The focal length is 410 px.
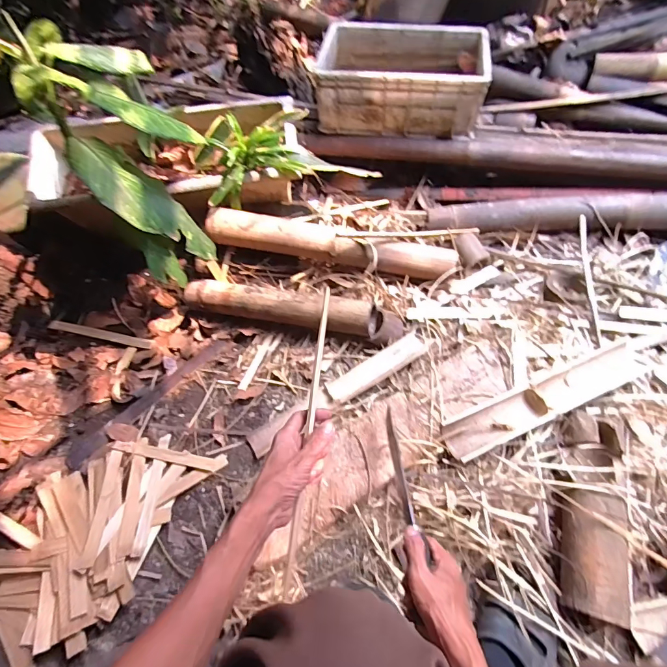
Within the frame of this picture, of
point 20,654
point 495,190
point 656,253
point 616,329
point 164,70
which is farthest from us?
point 164,70

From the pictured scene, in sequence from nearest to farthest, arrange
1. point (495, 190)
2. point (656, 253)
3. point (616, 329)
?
point (616, 329), point (656, 253), point (495, 190)

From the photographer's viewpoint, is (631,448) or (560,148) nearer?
(631,448)

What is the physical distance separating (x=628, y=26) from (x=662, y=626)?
137.9cm

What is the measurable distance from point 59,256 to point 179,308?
14.70 inches

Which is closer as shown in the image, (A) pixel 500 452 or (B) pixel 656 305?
(A) pixel 500 452

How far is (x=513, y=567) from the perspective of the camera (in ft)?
1.995

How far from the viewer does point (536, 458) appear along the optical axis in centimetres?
66.8

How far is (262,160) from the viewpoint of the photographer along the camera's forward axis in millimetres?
928

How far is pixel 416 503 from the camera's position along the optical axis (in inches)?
26.10

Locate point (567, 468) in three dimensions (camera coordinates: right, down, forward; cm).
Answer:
(37.4, 21.5, 64.8)

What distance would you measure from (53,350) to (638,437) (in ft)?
4.123

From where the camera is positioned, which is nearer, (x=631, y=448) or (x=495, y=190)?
(x=631, y=448)

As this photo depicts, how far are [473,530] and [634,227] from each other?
29.59 inches

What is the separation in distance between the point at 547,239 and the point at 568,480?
579 millimetres

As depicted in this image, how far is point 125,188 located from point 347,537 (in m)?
0.723

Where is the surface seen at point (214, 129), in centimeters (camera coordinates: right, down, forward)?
(-28.2, -48.5, 96.6)

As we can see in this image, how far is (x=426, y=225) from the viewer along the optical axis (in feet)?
3.402

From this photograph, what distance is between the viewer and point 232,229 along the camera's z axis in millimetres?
913

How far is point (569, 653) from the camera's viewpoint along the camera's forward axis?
564 mm

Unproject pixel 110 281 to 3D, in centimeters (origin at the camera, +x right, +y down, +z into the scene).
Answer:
(-60.8, -14.1, 110.8)

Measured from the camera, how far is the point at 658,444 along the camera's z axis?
67.6 cm

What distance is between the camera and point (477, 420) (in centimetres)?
70.8
